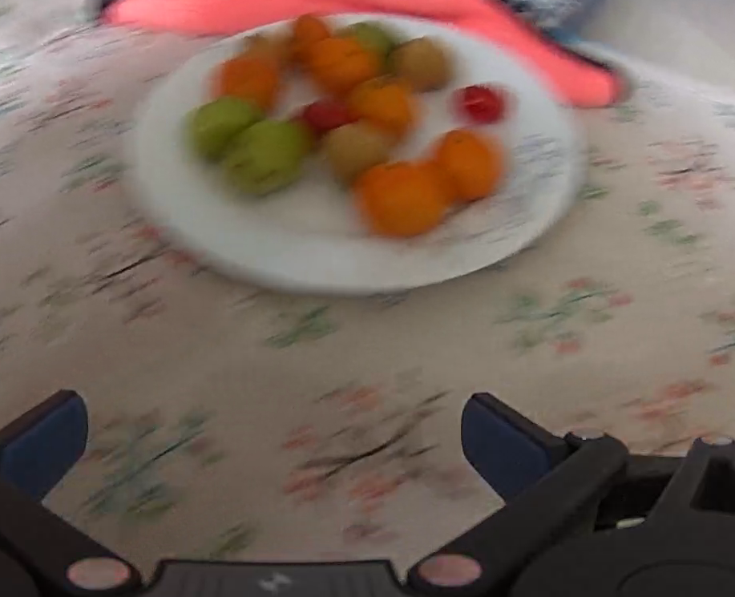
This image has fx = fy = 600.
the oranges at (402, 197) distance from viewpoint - 21.0cm
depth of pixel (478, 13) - 32.0cm
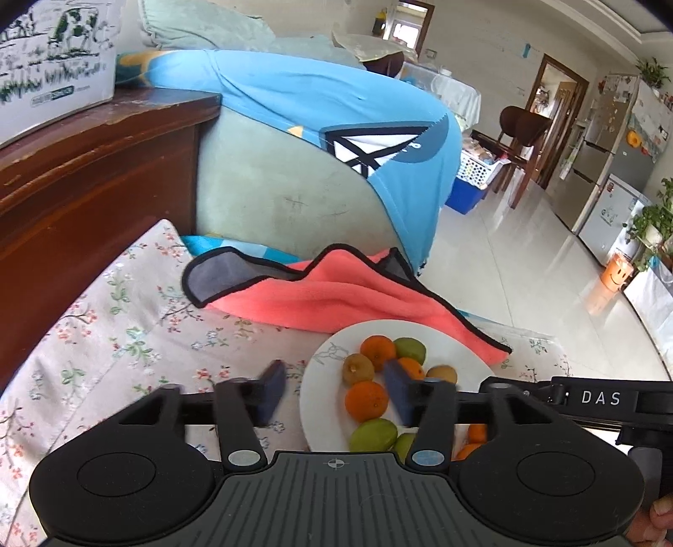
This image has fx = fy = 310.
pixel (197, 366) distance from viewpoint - 24.0cm
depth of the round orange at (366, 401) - 22.4cm
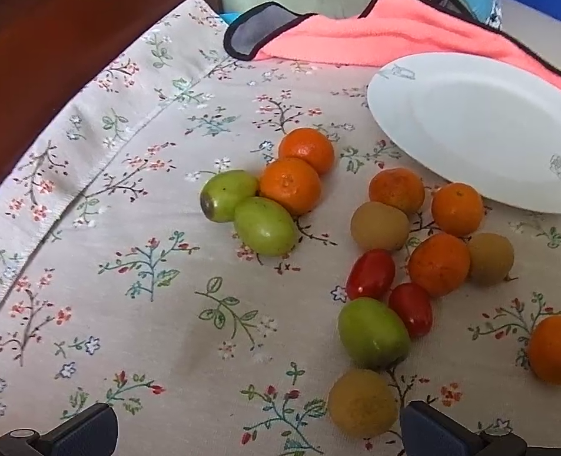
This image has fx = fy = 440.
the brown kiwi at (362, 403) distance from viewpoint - 16.2cm
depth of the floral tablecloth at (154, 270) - 23.5cm
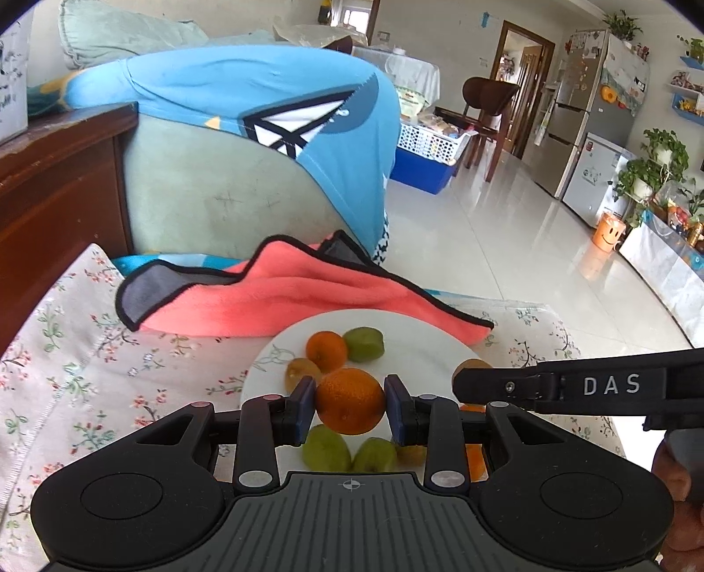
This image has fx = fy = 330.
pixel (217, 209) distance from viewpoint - 33.8cm
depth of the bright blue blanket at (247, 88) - 25.4cm
